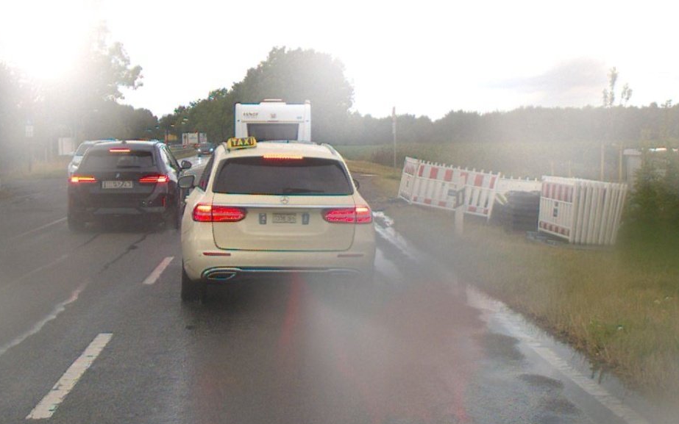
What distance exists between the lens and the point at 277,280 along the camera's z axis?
10365mm

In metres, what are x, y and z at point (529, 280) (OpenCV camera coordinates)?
(1.89, 0.65, 12.03)

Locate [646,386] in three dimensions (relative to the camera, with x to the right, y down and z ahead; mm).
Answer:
(1883, 1018, 7454)

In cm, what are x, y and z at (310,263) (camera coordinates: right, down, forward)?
(-25, 42, 1037)

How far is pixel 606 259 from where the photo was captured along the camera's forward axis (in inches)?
683

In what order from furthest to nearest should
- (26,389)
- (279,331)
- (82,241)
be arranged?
(82,241) > (279,331) > (26,389)

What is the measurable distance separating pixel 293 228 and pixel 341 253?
47 cm

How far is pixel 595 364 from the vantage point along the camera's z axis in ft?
27.8

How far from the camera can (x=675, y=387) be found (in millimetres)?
7353

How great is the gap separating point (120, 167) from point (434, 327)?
392 inches

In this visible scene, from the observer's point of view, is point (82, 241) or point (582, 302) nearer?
point (582, 302)

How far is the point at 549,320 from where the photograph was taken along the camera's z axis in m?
10.2

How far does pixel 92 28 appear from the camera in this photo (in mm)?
78641

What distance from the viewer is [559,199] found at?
70.4 feet

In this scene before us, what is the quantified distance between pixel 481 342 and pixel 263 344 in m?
1.80

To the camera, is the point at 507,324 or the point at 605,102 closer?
the point at 507,324

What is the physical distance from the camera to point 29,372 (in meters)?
7.80

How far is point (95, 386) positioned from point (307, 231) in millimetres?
3380

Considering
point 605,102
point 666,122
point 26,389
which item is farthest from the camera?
point 605,102

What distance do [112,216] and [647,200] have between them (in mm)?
10562

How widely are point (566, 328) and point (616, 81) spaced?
25.9m

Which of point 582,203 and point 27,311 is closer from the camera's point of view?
point 27,311

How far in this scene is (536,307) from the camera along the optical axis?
35.1 ft
